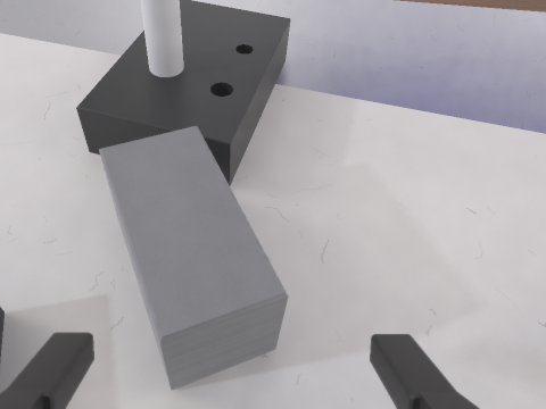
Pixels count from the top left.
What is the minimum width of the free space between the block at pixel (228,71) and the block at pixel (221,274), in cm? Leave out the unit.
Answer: 0.7
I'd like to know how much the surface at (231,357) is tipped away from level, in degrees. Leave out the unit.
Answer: 90
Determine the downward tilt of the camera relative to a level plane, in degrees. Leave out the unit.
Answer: 50
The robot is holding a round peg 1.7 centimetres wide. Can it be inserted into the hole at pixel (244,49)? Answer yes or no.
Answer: no
